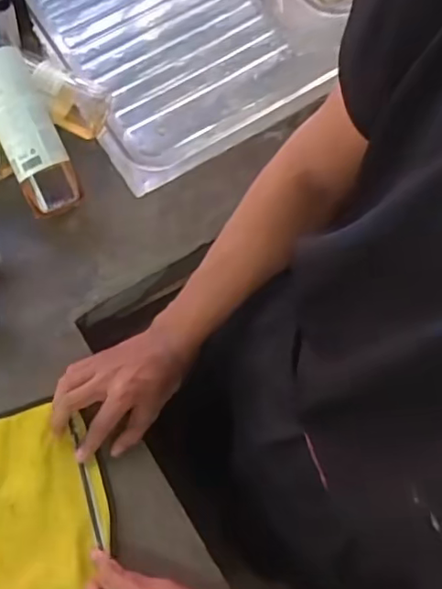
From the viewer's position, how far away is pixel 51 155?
1.995ft

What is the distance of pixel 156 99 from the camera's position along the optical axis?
761 mm

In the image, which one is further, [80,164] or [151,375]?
[80,164]

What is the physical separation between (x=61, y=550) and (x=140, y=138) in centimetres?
50.2

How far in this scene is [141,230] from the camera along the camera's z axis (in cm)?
68.9

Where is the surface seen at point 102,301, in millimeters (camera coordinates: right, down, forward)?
(-143, 8, 653)

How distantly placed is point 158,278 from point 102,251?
0.077 meters

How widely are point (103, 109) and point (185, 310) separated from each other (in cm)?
30.2

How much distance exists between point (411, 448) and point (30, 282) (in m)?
0.472

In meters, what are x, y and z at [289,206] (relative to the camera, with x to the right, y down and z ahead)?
(0.049, -0.072, 0.478)

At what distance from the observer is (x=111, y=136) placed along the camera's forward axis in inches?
28.46

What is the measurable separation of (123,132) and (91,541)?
0.496 meters

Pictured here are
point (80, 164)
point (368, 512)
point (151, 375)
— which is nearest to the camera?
point (368, 512)

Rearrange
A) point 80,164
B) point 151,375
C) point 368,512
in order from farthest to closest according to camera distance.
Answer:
point 80,164
point 151,375
point 368,512

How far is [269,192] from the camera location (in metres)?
0.477

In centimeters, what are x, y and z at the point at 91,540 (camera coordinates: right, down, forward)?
(-13.8, 25.4, 57.5)

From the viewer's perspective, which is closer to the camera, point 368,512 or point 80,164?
point 368,512

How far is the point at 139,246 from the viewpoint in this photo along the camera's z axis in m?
0.682

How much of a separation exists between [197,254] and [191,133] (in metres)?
0.170

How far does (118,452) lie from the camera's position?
60.1 centimetres

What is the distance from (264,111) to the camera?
77.8cm

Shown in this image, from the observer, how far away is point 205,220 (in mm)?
702
